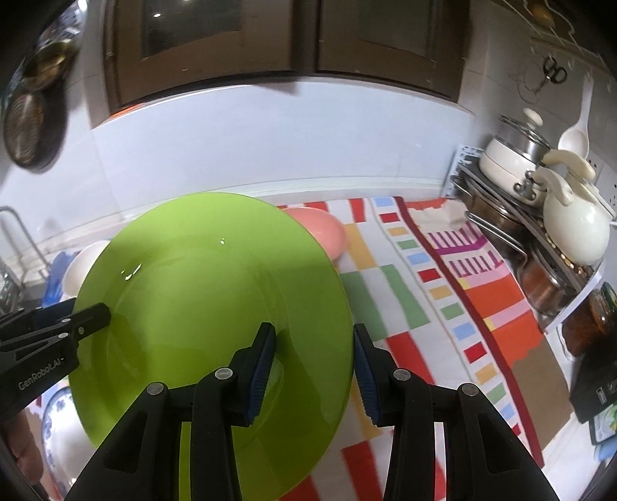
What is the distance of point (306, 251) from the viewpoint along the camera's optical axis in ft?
0.450

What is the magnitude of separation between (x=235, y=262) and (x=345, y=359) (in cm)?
9.5

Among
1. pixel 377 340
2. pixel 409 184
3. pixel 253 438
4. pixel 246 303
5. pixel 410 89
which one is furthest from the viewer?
pixel 409 184

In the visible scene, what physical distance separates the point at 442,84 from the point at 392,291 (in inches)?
18.95

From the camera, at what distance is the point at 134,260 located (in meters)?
0.152

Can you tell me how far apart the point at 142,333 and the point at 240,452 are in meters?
0.103

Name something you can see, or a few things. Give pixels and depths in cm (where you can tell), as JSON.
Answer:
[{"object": "pot rack", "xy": [540, 216]}, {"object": "pink bowl", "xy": [328, 231], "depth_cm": 35.3}]

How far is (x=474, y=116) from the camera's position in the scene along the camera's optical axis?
0.361 m

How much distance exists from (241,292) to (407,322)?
23.6cm

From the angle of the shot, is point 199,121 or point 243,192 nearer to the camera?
point 199,121

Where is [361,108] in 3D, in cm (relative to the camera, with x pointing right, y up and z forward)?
(8.4, 26.9, 33.8)

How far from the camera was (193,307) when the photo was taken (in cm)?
13.8

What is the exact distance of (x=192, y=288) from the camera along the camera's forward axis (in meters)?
0.146

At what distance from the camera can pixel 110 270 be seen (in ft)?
0.467

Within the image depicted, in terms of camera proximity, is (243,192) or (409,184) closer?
(243,192)

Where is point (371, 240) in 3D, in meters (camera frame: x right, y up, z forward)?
(0.102, 0.043, 0.400)

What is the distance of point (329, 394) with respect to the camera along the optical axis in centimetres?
9.5

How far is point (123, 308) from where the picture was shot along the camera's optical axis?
0.137m
